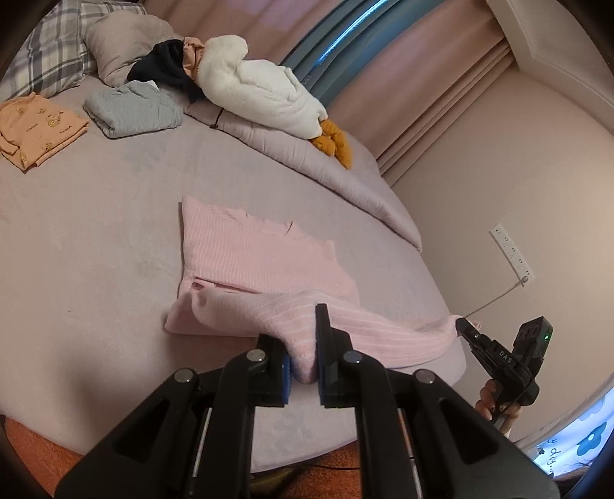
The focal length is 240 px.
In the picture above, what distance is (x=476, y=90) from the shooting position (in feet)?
3.780

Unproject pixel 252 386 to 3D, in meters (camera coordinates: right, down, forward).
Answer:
(-0.018, 0.043, 0.065)

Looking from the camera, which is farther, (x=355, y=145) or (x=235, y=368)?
(x=355, y=145)

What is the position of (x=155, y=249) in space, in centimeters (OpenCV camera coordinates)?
(-20.1, -0.2, 26.5)

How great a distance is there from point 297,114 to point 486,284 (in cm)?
128.2

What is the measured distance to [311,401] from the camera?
269 mm

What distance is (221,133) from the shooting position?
594 mm

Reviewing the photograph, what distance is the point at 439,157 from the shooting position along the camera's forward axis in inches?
59.80

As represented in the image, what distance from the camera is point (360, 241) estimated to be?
0.706 metres

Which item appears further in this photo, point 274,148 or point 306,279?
point 274,148

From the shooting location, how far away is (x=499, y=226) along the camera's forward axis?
105.9cm

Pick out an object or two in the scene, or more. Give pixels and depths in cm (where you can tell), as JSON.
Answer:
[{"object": "pink striped garment", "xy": [253, 261], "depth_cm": 37.0}, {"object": "socket strip", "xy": [512, 250]}, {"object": "rolled duvet", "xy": [307, 161], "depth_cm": 72.1}, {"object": "lilac bed sheet", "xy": [96, 238]}, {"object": "folded orange garment", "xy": [35, 131]}, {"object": "white plush duck", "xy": [261, 88], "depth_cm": 51.6}]

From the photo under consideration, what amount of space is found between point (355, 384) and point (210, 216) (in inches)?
14.29

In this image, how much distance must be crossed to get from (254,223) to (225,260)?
120 mm

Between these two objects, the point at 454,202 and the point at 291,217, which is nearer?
the point at 291,217

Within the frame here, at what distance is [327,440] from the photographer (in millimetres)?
239

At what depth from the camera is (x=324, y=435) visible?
243mm

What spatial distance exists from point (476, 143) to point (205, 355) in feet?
6.265
